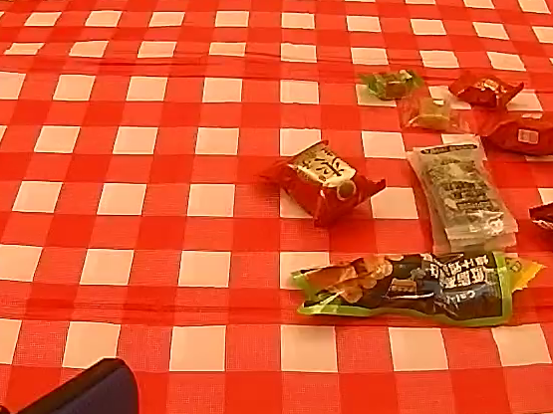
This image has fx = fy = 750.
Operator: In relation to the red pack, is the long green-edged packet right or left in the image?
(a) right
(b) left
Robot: a
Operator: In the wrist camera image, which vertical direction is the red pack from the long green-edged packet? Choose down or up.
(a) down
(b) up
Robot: b
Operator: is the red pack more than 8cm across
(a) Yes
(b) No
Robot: b
